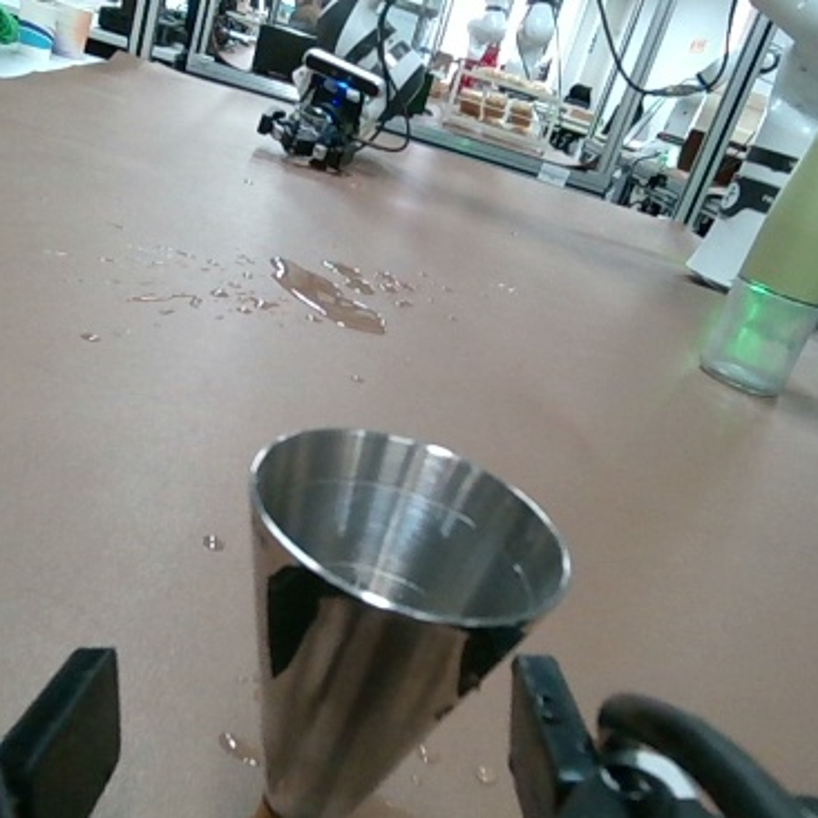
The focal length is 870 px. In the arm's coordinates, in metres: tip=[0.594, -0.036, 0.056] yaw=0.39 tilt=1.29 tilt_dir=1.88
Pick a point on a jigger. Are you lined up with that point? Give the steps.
Jigger: pixel (403, 566)
Spot straight below the gripper: (314, 712)
Offset right in the picture ≈ 0.005 m
Offset up in the picture ≈ -0.009 m (as if seen from straight overhead; perspective puts the point's pixel above the landing spot)
Picture right, in the arm's axes = (cos(yaw), sin(yaw)) = (cos(0.39), sin(0.39)) = (0.925, 0.380)
Picture up, in the arm's axes = (-sin(yaw), cos(yaw)) = (-0.380, 0.925)
Move = offset right × picture right + offset up × picture up = 0.005 × (0.925, 0.380) + (-0.009) × (-0.380, 0.925) = (0.008, -0.006) m
Goal = tip + move = (0.594, -0.036) + (0.008, -0.006) = (0.602, -0.042) m
Length of the move = √(0.008² + (-0.006)²) = 0.010 m
Lined up (within 0.02 m)? 0.010 < 0.02, so yes
